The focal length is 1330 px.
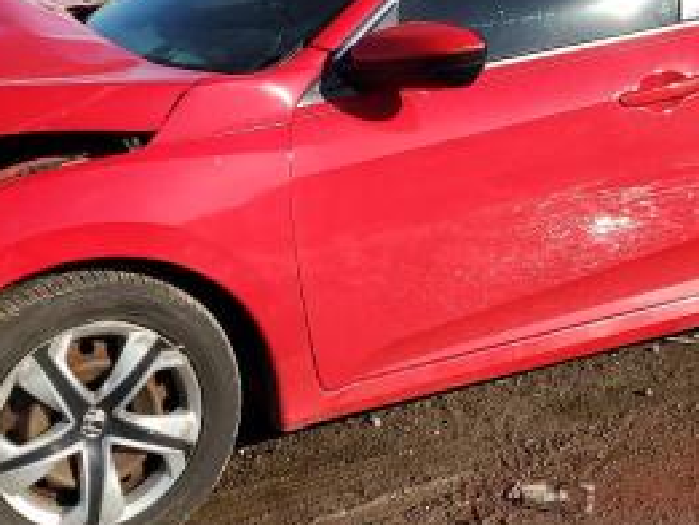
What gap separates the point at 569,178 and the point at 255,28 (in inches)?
38.2

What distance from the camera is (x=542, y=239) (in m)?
3.65

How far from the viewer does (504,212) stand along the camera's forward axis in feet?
11.7

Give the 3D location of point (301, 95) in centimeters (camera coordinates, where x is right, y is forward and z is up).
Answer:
(-12, 339, 43)

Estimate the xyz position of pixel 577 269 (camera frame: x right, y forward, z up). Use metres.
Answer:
(0.65, 3.73, -0.02)

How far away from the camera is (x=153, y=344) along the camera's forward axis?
3.29 m

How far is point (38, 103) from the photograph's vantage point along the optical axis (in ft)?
10.7

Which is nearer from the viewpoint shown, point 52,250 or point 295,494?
point 52,250

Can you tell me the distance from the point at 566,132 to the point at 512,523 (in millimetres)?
1061

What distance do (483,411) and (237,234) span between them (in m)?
1.22

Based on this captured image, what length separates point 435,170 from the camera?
3.47 meters

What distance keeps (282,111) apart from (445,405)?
128cm

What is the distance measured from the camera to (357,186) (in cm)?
340

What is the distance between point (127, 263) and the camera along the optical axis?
3.28 meters

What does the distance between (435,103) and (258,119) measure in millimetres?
479

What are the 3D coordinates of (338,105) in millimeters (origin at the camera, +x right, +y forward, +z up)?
(-27, 3415, 405)

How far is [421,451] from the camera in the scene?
3913mm

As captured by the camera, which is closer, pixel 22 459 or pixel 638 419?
pixel 22 459

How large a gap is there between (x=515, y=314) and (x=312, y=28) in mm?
972

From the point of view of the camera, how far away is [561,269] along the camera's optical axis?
3709mm

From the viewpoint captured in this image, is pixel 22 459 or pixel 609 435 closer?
pixel 22 459
